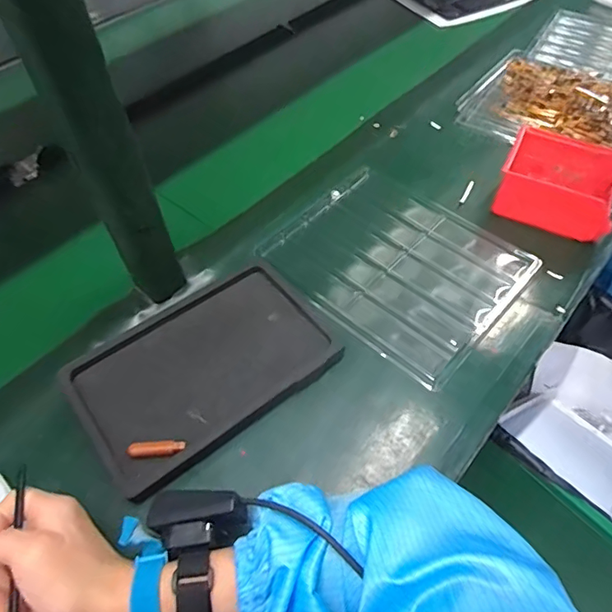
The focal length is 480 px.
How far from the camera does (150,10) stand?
3.396 ft

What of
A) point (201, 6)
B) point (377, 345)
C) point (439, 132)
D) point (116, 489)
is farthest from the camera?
point (201, 6)

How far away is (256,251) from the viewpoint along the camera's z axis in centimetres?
58.6

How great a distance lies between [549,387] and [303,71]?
715 mm

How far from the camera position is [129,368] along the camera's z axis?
48.1 cm

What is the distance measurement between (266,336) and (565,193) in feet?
1.265

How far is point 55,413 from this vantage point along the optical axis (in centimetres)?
45.5

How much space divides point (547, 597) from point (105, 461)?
355mm

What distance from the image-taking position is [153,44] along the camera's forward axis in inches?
39.98

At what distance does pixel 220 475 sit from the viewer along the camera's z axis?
1.436ft

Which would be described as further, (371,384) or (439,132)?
(439,132)

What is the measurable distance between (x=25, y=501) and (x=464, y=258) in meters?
0.509

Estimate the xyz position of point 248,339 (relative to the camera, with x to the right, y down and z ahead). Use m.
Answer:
(-0.060, 0.035, 0.502)

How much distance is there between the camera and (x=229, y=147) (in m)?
0.738

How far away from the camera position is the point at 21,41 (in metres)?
0.308

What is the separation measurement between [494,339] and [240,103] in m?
0.601

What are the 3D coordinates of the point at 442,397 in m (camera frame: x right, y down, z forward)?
(0.134, 0.090, 0.469)

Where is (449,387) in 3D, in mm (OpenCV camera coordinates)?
(144, 81, 477)

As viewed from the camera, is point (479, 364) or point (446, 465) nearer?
point (446, 465)

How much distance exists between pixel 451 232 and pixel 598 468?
0.403 m

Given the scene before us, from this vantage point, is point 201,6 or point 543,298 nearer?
point 543,298

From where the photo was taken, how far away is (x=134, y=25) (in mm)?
1008

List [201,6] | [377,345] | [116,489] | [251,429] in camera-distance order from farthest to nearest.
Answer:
[201,6]
[377,345]
[251,429]
[116,489]
